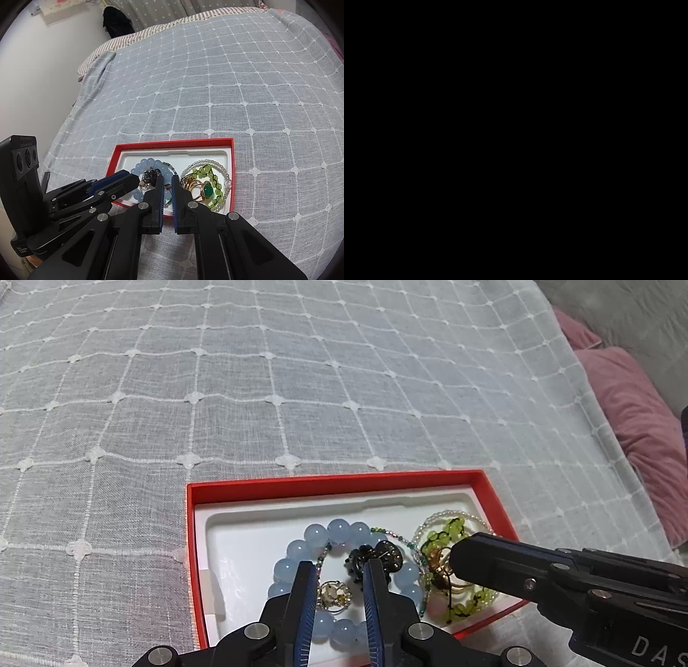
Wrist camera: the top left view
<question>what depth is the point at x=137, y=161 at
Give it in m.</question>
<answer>0.202 meters</answer>
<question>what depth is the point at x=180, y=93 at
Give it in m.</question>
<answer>0.316 meters</answer>
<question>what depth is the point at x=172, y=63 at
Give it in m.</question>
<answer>0.453 meters</answer>
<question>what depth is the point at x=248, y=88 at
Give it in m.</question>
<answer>0.241 meters</answer>
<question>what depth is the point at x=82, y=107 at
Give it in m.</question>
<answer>0.602 meters</answer>
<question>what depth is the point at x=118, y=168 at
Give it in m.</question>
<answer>0.206 meters</answer>
